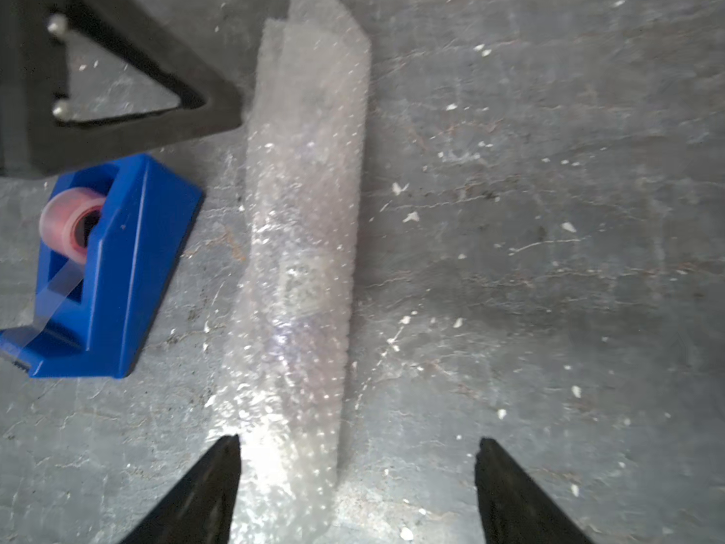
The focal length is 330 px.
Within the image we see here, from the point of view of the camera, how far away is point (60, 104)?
0.096m

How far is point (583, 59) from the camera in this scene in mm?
253

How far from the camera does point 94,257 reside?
0.665 ft

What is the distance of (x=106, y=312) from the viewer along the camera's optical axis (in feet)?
0.720

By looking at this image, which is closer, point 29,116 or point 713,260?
point 29,116

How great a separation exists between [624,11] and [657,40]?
0.033 meters

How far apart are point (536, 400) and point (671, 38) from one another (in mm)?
275

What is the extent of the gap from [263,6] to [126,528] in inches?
16.15

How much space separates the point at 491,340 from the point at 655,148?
17.8 cm

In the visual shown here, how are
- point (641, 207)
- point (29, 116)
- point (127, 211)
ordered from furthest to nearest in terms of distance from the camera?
point (641, 207), point (127, 211), point (29, 116)

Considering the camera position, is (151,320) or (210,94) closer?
(210,94)

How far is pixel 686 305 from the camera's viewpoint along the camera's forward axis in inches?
8.67

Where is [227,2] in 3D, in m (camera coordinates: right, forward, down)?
(-0.125, 0.300, -0.233)

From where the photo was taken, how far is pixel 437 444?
0.227 m

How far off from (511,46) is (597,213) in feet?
0.466

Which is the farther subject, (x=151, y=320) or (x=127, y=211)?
(x=151, y=320)

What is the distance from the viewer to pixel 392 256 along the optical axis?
248mm

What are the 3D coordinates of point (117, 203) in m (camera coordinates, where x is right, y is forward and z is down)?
(-0.152, 0.204, -0.040)

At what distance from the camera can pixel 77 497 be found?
0.824 ft

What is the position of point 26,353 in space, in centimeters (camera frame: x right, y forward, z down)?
(-20.2, 19.9, 4.6)

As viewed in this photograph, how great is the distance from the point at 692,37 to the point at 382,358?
0.325m

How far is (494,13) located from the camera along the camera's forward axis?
0.268 meters

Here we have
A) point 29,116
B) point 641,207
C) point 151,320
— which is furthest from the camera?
point 151,320
